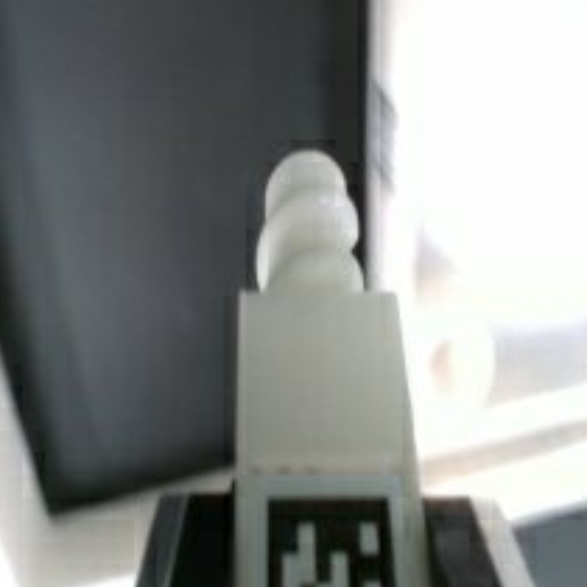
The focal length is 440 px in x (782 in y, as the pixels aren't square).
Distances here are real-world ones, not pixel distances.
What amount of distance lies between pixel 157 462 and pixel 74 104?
105 millimetres

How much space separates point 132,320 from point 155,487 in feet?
0.188

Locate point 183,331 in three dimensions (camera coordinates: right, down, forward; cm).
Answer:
(-5.1, 1.0, 20.3)

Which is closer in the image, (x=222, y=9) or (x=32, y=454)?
(x=222, y=9)

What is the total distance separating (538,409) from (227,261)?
157 mm

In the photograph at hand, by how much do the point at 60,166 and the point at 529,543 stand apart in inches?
10.71

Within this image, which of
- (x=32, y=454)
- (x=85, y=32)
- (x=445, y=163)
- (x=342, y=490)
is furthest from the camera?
(x=32, y=454)

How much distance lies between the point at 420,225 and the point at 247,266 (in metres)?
0.077

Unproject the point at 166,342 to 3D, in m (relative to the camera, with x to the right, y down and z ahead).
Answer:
(-0.059, 0.013, 0.204)

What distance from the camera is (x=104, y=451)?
220mm

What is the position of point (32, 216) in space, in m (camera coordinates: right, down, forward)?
(-0.107, -0.018, 0.182)

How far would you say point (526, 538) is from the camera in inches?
10.26

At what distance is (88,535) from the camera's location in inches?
8.66

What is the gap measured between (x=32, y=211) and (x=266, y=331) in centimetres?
14.7

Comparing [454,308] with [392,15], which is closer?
[392,15]

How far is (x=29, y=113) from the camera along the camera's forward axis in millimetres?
171

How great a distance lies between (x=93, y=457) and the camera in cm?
22.0

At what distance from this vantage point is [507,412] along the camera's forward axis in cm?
21.9

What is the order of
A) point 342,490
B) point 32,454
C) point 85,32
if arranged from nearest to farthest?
point 342,490, point 85,32, point 32,454

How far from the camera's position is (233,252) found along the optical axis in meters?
0.194

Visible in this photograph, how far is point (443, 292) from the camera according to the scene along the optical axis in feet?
0.666

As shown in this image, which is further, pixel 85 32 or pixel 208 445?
pixel 208 445

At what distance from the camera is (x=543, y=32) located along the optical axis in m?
0.173
